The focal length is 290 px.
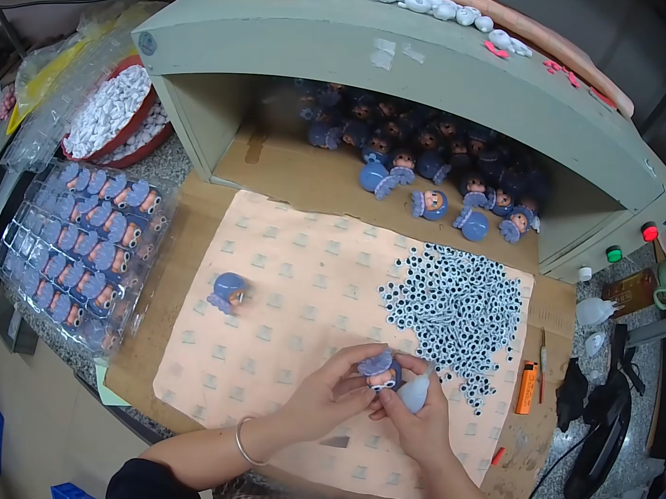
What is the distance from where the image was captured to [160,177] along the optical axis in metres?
0.43

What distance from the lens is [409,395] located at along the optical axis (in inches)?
10.33

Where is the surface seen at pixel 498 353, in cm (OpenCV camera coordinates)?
(23.8, 14.2, 34.7)

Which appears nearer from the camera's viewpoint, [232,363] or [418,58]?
[418,58]

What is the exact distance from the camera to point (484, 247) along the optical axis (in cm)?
40.0

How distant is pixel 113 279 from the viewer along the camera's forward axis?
0.28 metres

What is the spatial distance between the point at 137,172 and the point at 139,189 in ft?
0.61

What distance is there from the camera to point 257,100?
0.47 m

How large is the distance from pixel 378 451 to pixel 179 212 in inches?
17.17

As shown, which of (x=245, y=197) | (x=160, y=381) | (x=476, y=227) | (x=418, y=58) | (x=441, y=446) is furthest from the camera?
(x=245, y=197)

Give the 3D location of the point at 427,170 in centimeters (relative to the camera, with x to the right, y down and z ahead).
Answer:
(14.3, -11.8, 41.3)

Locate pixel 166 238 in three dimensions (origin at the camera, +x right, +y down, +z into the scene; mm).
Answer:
(-238, -18, 374)

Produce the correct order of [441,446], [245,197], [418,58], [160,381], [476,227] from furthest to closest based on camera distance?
[245,197] → [476,227] → [160,381] → [441,446] → [418,58]

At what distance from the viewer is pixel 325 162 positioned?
0.43m

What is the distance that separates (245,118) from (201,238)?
0.23 metres

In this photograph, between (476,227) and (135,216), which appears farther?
(476,227)

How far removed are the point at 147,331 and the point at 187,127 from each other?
0.28 metres

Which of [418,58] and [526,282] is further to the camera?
[526,282]

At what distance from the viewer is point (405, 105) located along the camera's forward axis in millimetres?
448

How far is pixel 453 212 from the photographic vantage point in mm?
408

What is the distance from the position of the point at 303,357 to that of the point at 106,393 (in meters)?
0.30

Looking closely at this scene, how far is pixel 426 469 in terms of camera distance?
23.3cm

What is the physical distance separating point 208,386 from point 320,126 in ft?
1.33
